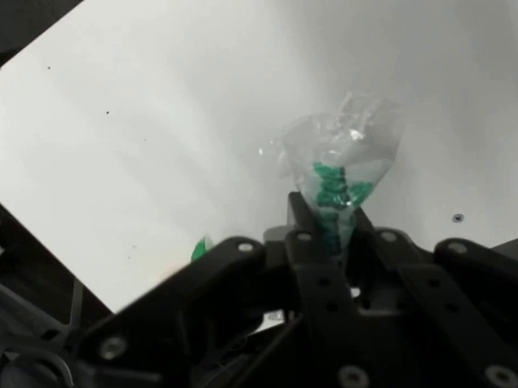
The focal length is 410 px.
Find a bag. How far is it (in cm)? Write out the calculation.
Pixel: (342, 147)
Endpoints: (303, 198), (397, 125)
Span in pixels = √((397 - 303)² + (198 - 125)²) = 119 px
Physical span ≈ 4.3 cm
Depth = focal length · physical span / span in pixels = 410 · 4.3 / 119 = 14.8 cm
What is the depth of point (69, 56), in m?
0.26
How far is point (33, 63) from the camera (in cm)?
26.3
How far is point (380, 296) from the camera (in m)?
0.11
